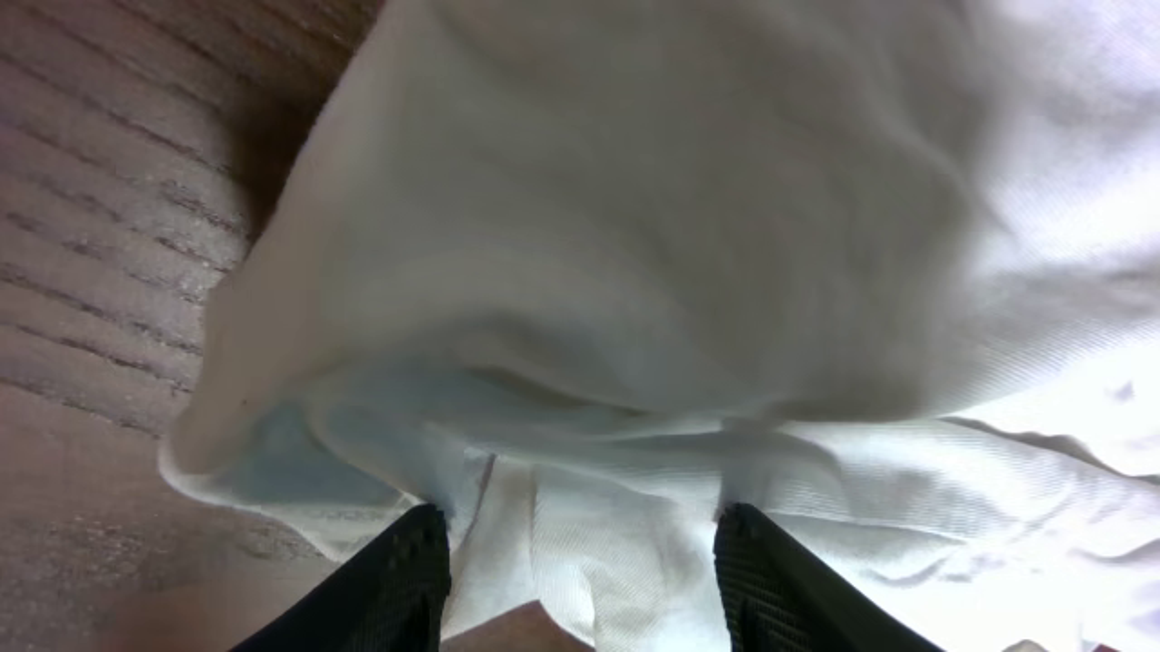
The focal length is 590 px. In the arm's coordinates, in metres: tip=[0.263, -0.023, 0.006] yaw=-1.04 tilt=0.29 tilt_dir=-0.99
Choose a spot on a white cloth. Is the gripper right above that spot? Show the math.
White cloth: at (682, 234)
Where the gripper would land: (567, 505)
Error right in the image ≈ 0.018 m
Error up in the image ≈ 0.046 m
Image right, in the arm's axes = (cos(yaw), sin(yaw)) = (cos(-1.04), sin(-1.04)) = (0.506, -0.862)
Image up, in the arm's axes = (-sin(yaw), cos(yaw)) = (0.862, 0.506)
Move = error right · image right + error up · image up = 0.018 · (0.506, -0.862) + 0.046 · (0.862, 0.506) = (0.049, 0.008) m
Goal = tip + move = (0.263, -0.023) + (0.049, 0.008) = (0.312, -0.015) m
Distance to move = √(0.049² + 0.008²) = 0.050 m
Lined up (within 0.02 m)? 0.050 ≥ 0.02, so no
